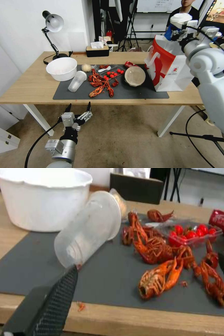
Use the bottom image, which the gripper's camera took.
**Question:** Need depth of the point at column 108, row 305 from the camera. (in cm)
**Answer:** 25.9 centimeters.

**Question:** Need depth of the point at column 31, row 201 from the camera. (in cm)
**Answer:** 38.4 centimeters.

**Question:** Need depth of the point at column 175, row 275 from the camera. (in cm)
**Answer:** 30.2 centimeters.

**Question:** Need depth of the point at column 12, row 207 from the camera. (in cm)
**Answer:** 40.9 centimeters.

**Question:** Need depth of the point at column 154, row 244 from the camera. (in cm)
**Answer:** 37.7 centimeters.

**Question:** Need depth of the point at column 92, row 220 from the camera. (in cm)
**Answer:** 33.3 centimeters.

